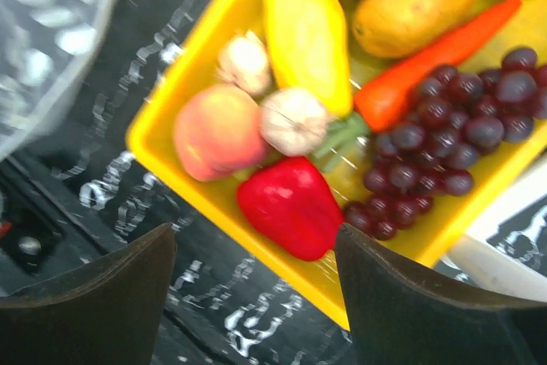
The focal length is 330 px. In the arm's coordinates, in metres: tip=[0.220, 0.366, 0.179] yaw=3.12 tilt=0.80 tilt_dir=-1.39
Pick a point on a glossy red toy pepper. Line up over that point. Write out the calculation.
Glossy red toy pepper: at (290, 209)
Spot straight below the gripper: (273, 197)
Error right in the image ~ 0.012 m
Error up in the image ~ -0.010 m
Image right, in the arm's axes = (cos(yaw), sin(yaw)) = (cos(3.12), sin(3.12)) = (-1.000, 0.022)
Image up, in the arm's axes = (-sin(yaw), cos(yaw)) = (-0.022, -1.000)
Move = error right * image right + error up * image up = 0.012 * (-1.000, 0.022) + (-0.010) * (-0.022, -1.000) = (-0.012, 0.010) m
Target = tip + move = (0.220, 0.366) + (-0.012, 0.010) = (0.208, 0.376) m
Length of the move = sqrt((-0.012)**2 + 0.010**2) = 0.016 m
Already lined up (within 0.02 m)? 0.016 < 0.02, so yes
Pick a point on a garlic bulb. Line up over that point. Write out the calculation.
Garlic bulb: at (295, 118)
Spot straight below the gripper: (273, 197)
Error right in the image ~ 0.017 m
Error up in the image ~ 0.057 m
Image right, in the arm's axes = (cos(yaw), sin(yaw)) = (cos(3.12), sin(3.12)) = (-1.000, 0.022)
Image up, in the arm's axes = (-sin(yaw), cos(yaw)) = (-0.022, -1.000)
Move = error right * image right + error up * image up = 0.017 * (-1.000, 0.022) + 0.057 * (-0.022, -1.000) = (-0.018, -0.057) m
Target = tip + move = (0.220, 0.366) + (-0.018, -0.057) = (0.202, 0.309) m
Length of the move = sqrt((-0.018)**2 + (-0.057)**2) = 0.060 m
Already lined up (within 0.02 m)? 0.060 >= 0.02, so no
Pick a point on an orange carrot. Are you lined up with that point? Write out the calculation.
Orange carrot: at (382, 100)
Spot straight below the gripper: (273, 197)
Error right in the image ~ 0.080 m
Error up in the image ~ 0.073 m
Image right, in the arm's axes = (cos(yaw), sin(yaw)) = (cos(3.12), sin(3.12)) = (-1.000, 0.022)
Image up, in the arm's axes = (-sin(yaw), cos(yaw)) = (-0.022, -1.000)
Move = error right * image right + error up * image up = 0.080 * (-1.000, 0.022) + 0.073 * (-0.022, -1.000) = (-0.082, -0.071) m
Target = tip + move = (0.220, 0.366) + (-0.082, -0.071) = (0.138, 0.295) m
Length of the move = sqrt((-0.082)**2 + (-0.071)**2) = 0.108 m
Lined up (within 0.02 m)? 0.108 >= 0.02, so no
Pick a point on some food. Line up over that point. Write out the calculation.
Food: at (306, 26)
Spot straight below the gripper: (273, 197)
Error right in the image ~ 0.023 m
Error up in the image ~ 0.126 m
Image right, in the arm's axes = (cos(yaw), sin(yaw)) = (cos(3.12), sin(3.12)) = (-1.000, 0.022)
Image up, in the arm's axes = (-sin(yaw), cos(yaw)) = (-0.022, -1.000)
Move = error right * image right + error up * image up = 0.023 * (-1.000, 0.022) + 0.126 * (-0.022, -1.000) = (-0.026, -0.125) m
Target = tip + move = (0.220, 0.366) + (-0.026, -0.125) = (0.194, 0.241) m
Length of the move = sqrt((-0.026)**2 + (-0.125)**2) = 0.128 m
Already lined up (within 0.02 m)? 0.128 >= 0.02, so no
